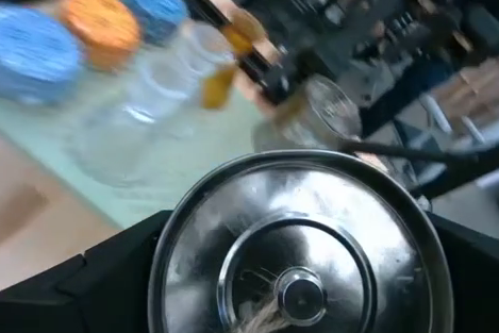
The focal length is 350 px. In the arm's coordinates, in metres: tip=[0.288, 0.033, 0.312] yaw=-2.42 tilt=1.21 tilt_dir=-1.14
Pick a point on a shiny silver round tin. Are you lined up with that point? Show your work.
Shiny silver round tin: at (295, 264)
Where the gripper would land, going straight down: (295, 229)
Error right in the image ~ -0.010 m
Error up in the image ~ -0.020 m
Image right, in the arm's axes = (cos(yaw), sin(yaw)) = (cos(-2.42), sin(-2.42)) = (-0.751, -0.661)
Image up, in the arm's axes = (-sin(yaw), cos(yaw)) = (0.661, -0.751)
Move = error right * image right + error up * image up = -0.010 * (-0.751, -0.661) + (-0.020) * (0.661, -0.751) = (-0.006, 0.022) m
Target = tip + move = (0.288, 0.033) + (-0.006, 0.022) = (0.282, 0.055) m
Length of the move = sqrt((-0.006)**2 + 0.022**2) = 0.023 m
Lined up (within 0.02 m)? 0.023 >= 0.02, so no
